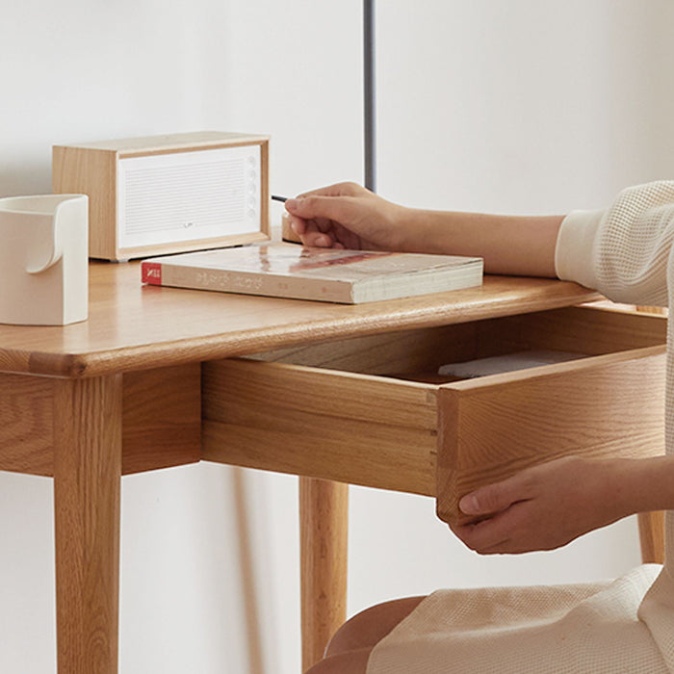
[request] At what distance from the camera does the wooden table leg located at (86, 522) appear? I need it in m. Round it. Answer in JSON.
[reply] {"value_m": 1.5}
[request] How far into the scene is the book, counting from the camera? I need it in m. Round it. Answer in JSON.
[reply] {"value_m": 1.7}
[request] If I drew a straight line from the drawer front panel located at (549, 420) to the wooden table leg located at (86, 522), how long would it be? I need it in m. Round it. Answer in JSON.
[reply] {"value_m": 0.3}
[request] Tell me how far into the scene the spot at (409, 244) sits, measured from the camera. I need it in m. Round it. Answer in JSON.
[reply] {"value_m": 1.9}
